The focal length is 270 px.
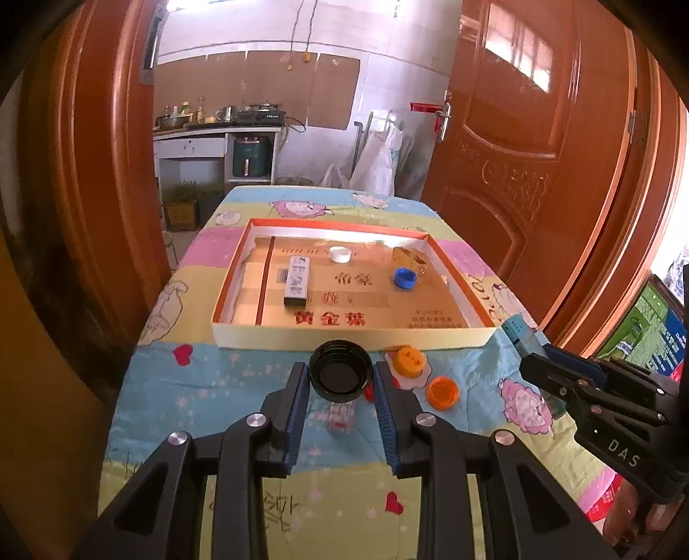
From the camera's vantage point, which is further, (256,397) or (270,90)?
(270,90)

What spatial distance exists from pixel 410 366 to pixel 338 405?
0.084m

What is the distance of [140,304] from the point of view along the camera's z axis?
22.8 centimetres

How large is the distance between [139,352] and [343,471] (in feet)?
0.702

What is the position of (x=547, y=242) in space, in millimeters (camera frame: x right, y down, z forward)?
(537, -154, 525)

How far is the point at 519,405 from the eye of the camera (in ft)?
0.730

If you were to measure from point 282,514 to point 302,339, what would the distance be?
148 millimetres

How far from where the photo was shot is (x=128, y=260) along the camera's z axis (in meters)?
0.202

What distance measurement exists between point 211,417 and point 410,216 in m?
0.570

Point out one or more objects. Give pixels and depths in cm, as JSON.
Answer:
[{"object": "grey lighter", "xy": [298, 284], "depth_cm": 29.5}, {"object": "wooden door", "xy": [538, 151], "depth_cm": 48.9}, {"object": "white cap", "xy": [339, 255], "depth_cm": 35.7}, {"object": "cartoon-print cloth", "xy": [215, 388], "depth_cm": 19.5}, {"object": "orange cap", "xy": [442, 392], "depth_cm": 22.0}, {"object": "blue cap", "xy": [406, 278], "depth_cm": 35.3}]

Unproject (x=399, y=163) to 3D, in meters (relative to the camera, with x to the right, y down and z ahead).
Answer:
(0.395, -0.949, 1.610)

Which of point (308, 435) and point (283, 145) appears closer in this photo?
point (308, 435)

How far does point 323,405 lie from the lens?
8.11 inches

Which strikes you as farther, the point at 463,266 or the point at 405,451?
the point at 463,266

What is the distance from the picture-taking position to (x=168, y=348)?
211mm

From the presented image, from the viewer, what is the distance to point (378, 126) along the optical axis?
182.4 cm

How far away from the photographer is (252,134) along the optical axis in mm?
1417

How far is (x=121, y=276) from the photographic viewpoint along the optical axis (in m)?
0.192
